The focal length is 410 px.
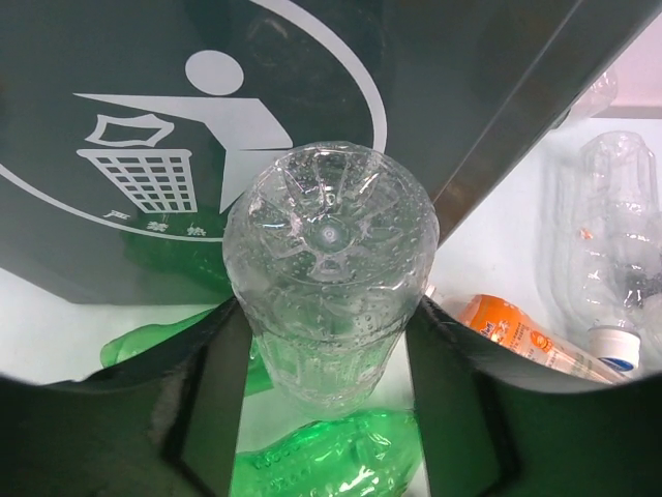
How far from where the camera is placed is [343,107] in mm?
123

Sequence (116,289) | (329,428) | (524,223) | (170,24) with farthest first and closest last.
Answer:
1. (524,223)
2. (116,289)
3. (329,428)
4. (170,24)

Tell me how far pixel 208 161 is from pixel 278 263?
2.20 inches

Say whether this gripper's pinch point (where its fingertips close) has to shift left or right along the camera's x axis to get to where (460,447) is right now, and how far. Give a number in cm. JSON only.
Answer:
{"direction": "right", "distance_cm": 2.8}

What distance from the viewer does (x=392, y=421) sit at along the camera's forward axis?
0.243m

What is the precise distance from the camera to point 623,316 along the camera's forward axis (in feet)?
0.970

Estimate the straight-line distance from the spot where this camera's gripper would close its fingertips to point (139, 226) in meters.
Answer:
0.092

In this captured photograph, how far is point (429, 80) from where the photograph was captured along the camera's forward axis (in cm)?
11.7

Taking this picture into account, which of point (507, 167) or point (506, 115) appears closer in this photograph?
point (506, 115)

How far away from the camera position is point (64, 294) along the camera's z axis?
0.869 ft

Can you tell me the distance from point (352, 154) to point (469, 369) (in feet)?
0.227

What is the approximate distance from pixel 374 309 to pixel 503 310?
0.619 ft

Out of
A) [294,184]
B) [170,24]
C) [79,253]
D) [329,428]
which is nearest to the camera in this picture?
[170,24]

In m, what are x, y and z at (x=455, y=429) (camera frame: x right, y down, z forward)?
(0.026, 0.038, 0.086)

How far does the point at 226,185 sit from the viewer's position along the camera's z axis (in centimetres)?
15.4

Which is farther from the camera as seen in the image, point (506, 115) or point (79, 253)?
point (79, 253)

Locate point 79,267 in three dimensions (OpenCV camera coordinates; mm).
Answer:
(-138, 9, 217)

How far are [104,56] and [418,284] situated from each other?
0.099m

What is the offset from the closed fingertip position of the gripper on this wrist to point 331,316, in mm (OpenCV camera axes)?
(1, -1, -43)

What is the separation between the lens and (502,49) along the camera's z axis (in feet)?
0.359

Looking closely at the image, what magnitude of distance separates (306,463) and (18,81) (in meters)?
0.211

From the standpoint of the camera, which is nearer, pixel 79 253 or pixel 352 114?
pixel 352 114

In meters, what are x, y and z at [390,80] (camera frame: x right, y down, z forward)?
(0.016, -0.049, 0.115)

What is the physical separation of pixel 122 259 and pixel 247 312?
0.402ft

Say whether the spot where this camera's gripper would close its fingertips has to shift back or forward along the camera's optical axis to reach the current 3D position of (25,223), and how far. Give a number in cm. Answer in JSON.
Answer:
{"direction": "forward", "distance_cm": 1.9}

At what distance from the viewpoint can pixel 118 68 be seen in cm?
10.2

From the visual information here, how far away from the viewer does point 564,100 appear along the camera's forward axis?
13.4 centimetres
